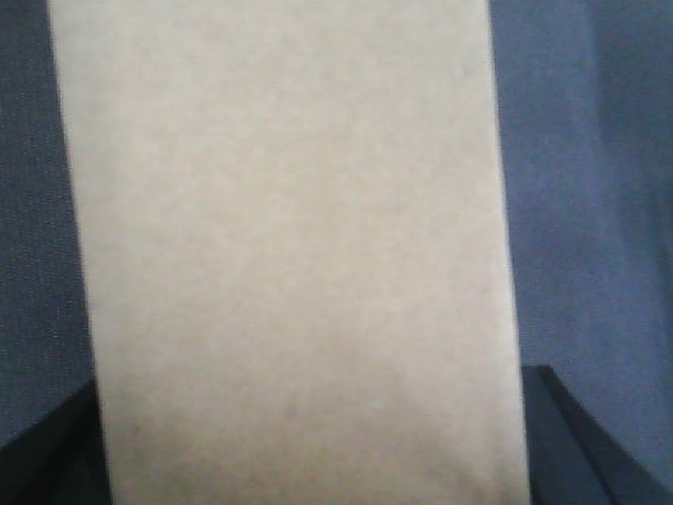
What's the z-distance of the spot at pixel 396,67 from the camera, in cm?
7.4 cm
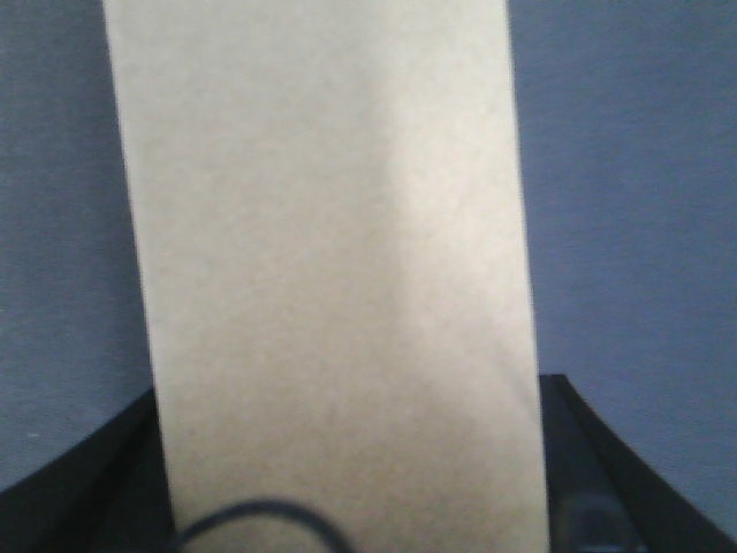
What's the z-distance of the spot at pixel 159,445 from the camera, in cm?
9.3 cm
